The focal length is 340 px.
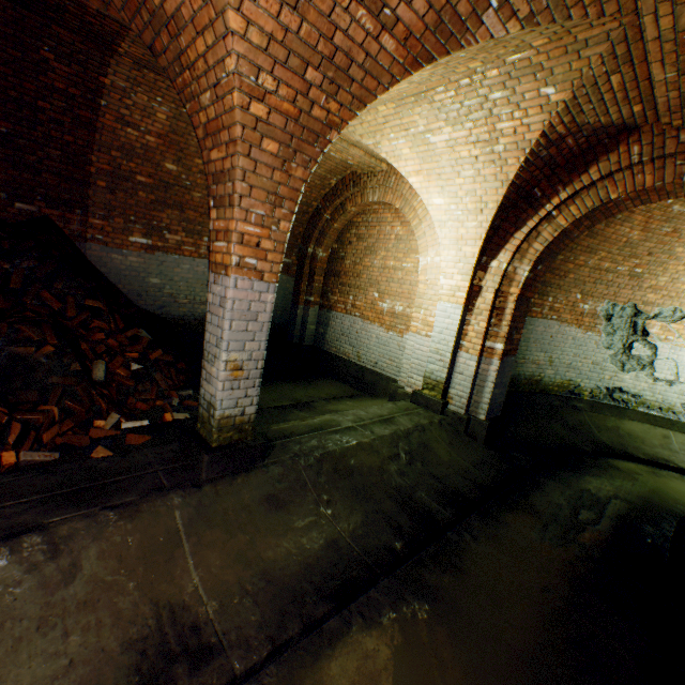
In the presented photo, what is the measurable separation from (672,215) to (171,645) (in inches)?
355

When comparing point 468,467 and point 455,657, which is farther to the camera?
point 468,467

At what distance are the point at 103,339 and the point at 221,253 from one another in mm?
3464

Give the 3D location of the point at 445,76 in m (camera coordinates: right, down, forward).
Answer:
(1.15, -2.97, 3.82)

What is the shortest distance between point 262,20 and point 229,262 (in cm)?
160

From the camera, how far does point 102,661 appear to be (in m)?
1.87

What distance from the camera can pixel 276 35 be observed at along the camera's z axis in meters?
2.26

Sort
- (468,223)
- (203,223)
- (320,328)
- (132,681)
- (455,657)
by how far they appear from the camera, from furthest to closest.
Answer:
(320,328) → (203,223) → (468,223) → (455,657) → (132,681)

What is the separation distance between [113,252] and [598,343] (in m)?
10.3

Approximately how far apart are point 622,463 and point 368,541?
5955mm

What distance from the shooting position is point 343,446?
4.12 m

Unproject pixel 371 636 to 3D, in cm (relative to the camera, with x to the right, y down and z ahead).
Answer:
(21, 208, 243)

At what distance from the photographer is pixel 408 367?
6738mm

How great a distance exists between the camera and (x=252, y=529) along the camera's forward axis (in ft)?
9.45

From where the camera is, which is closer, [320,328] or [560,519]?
[560,519]

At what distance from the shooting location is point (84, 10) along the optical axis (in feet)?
12.0

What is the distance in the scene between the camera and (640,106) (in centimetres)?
374

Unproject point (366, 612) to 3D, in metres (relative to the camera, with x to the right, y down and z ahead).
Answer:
(0.18, 2.05, 2.59)

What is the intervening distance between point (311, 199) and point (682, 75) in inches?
256

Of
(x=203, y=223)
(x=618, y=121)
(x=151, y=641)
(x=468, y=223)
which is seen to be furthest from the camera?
(x=203, y=223)

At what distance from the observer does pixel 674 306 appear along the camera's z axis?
23.8ft

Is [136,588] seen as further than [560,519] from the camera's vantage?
No

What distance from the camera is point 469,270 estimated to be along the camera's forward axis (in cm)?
548
